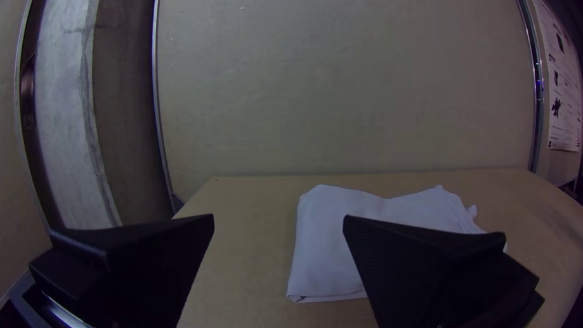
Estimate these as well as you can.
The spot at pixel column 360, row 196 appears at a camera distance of 328 mm.
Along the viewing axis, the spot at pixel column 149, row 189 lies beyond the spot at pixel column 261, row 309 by 375 mm.
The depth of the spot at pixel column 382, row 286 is 69 mm.
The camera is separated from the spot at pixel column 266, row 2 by 452 mm.
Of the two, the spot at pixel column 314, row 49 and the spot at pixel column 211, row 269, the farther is the spot at pixel column 314, row 49.
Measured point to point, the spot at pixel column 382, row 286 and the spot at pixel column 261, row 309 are 170 mm apart.
